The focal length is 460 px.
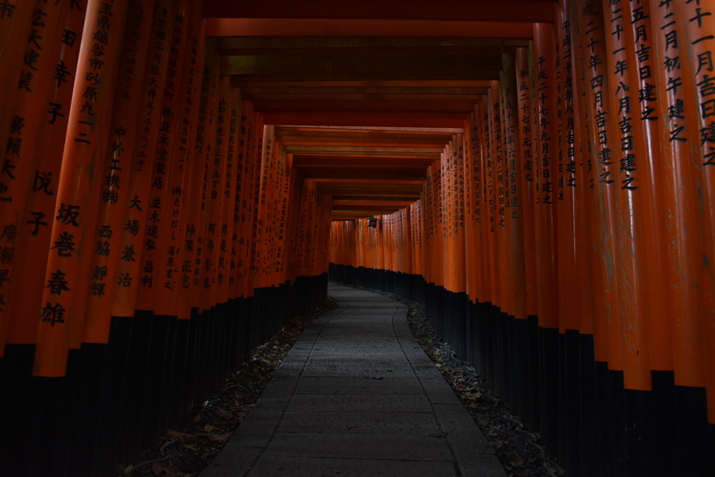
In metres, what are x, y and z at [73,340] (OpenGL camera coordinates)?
(-1.43, -0.51, -2.32)

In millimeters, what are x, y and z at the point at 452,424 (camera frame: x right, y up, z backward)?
(765, -1505, -3727)

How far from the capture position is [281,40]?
4.29 m

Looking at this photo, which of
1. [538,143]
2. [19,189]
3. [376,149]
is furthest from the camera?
[376,149]

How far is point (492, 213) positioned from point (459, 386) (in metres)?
1.97

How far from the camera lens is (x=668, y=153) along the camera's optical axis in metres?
1.91

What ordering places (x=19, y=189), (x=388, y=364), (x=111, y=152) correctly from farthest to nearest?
1. (x=388, y=364)
2. (x=111, y=152)
3. (x=19, y=189)

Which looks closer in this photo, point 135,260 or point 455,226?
point 135,260

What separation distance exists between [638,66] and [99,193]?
279 centimetres

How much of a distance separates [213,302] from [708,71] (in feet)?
13.8

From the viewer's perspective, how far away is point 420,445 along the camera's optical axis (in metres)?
3.34

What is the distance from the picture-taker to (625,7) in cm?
222

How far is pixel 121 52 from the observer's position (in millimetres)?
2650

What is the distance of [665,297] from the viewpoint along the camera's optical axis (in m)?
2.04

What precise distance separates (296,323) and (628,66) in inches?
324

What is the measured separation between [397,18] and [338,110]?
7.55ft

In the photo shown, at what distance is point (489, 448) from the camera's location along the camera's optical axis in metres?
3.25

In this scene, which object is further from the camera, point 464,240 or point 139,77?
point 464,240

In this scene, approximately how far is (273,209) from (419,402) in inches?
175

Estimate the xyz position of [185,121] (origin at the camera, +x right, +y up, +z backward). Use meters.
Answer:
(-1.33, 0.91, -3.57)

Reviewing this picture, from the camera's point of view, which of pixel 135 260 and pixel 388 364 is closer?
pixel 135 260

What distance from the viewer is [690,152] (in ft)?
5.91

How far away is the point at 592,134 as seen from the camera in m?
2.48
